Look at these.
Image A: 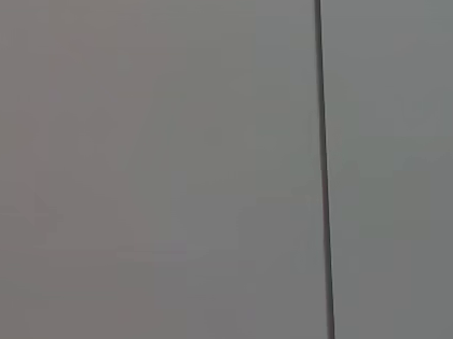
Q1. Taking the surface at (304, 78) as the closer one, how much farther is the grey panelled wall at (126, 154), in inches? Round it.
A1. about 3 inches

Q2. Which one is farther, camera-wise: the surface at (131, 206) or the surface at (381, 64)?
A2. the surface at (131, 206)

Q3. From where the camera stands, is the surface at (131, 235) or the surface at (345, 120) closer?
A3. the surface at (345, 120)

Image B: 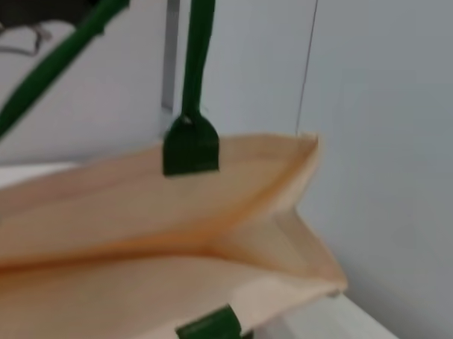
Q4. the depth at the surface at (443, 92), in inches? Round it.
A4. about 16 inches

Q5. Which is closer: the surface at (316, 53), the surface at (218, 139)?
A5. the surface at (218, 139)

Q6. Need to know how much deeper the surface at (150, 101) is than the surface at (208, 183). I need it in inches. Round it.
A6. about 21 inches

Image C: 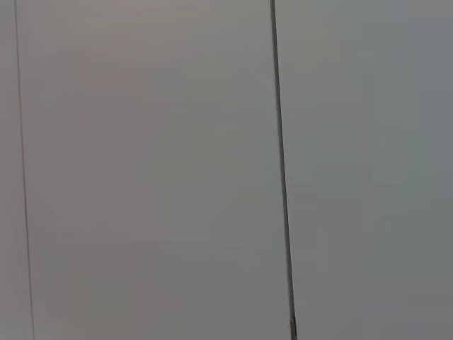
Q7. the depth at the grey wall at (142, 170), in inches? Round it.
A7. about 18 inches

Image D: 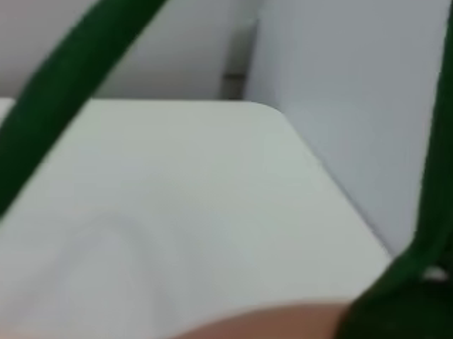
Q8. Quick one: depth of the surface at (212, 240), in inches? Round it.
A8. about 22 inches

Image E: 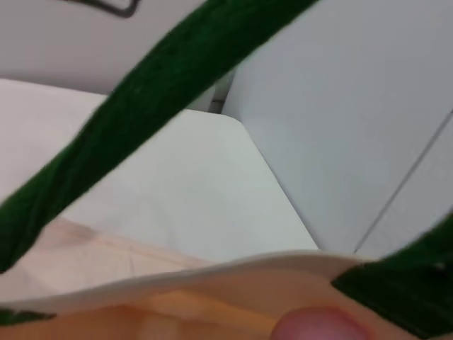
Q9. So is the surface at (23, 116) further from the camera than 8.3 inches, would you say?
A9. yes

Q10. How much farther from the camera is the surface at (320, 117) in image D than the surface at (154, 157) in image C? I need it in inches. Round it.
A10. 10 inches

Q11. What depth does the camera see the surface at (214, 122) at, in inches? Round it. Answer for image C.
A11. about 16 inches

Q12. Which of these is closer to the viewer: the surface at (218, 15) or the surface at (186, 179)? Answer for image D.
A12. the surface at (186, 179)

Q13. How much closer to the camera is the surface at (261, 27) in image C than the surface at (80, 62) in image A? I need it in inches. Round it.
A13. 4 inches

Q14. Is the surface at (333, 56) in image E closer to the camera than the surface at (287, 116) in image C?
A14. no

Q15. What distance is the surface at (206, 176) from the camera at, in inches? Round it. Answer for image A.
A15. about 17 inches

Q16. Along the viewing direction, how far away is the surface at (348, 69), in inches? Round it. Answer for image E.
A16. about 19 inches

